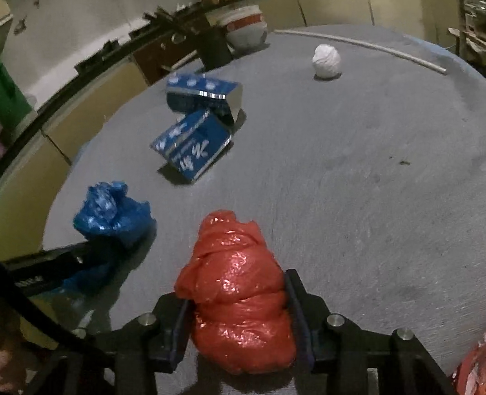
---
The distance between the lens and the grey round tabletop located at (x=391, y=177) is 164 mm.
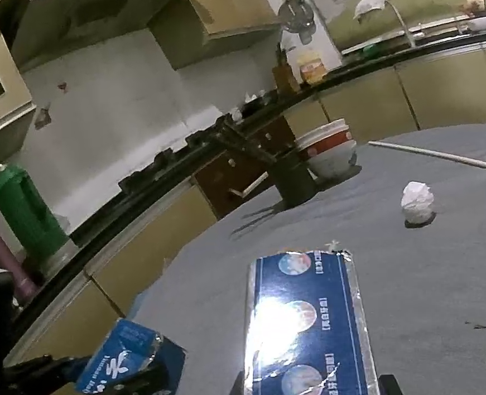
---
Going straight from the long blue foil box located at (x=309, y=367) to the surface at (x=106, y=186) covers 1473 mm.
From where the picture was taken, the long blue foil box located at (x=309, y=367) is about 99 mm away.
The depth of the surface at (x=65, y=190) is 1292 mm.
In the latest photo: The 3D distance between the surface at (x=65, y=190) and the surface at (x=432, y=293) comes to 1376 mm.
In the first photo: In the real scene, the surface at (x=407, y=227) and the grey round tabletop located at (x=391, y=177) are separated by 47 mm, point to point.
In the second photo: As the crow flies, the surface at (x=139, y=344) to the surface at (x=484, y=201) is 414 mm.
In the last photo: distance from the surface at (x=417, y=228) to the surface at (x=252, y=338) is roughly 341 mm
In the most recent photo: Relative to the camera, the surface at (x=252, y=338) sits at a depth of 112 mm.
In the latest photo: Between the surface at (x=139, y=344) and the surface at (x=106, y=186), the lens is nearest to the surface at (x=139, y=344).
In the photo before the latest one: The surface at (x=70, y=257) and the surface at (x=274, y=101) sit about 288 mm from each other.
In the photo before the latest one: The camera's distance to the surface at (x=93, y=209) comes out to 177 mm.
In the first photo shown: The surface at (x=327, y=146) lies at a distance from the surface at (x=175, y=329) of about 195 mm.
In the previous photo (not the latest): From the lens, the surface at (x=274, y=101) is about 301 mm away.
